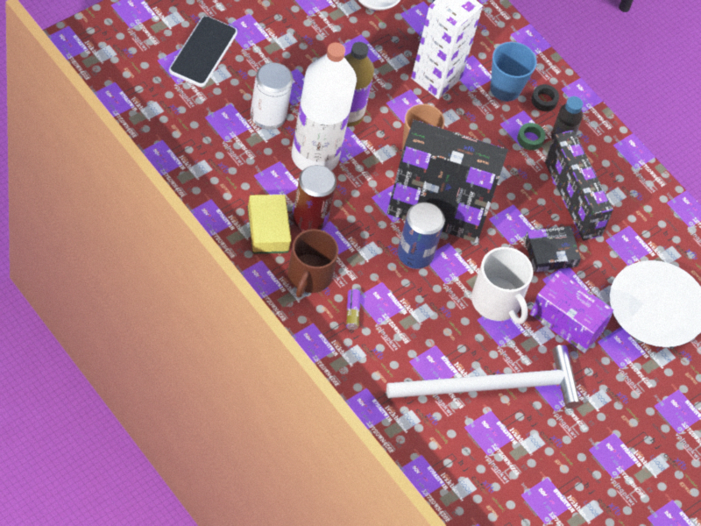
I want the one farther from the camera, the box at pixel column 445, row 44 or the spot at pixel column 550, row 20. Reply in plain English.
The spot at pixel column 550, row 20.
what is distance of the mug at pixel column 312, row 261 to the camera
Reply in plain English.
Around 372 cm.
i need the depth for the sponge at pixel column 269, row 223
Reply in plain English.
Looks like 370 cm.
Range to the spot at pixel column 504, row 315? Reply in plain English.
I'd say 369 cm.
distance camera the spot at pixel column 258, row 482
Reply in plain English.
Maybe 391 cm.
